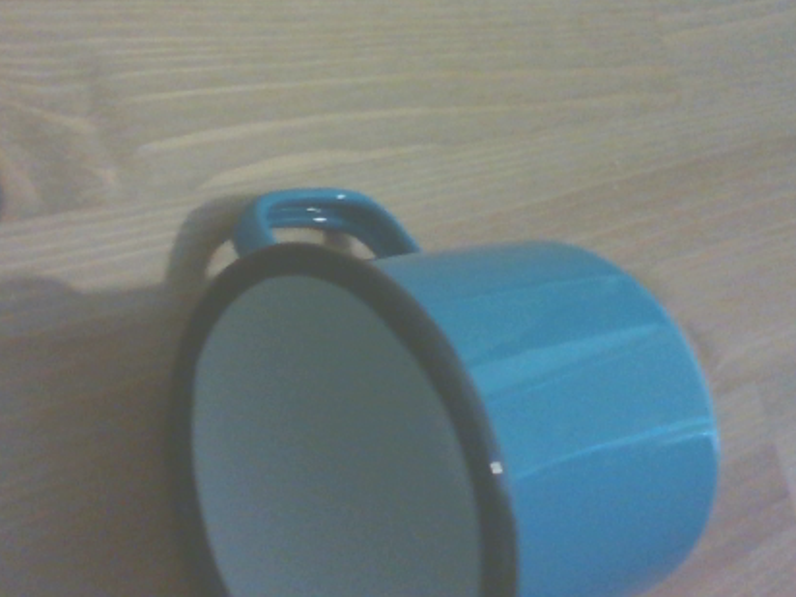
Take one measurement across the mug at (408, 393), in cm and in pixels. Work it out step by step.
Real span ≈ 10.7 cm
Edge pixels: (172, 393), (708, 393)
Apparent span = 708 − 172 = 536 px
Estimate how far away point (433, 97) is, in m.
0.322
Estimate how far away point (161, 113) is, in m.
0.267
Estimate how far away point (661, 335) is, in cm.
23.3
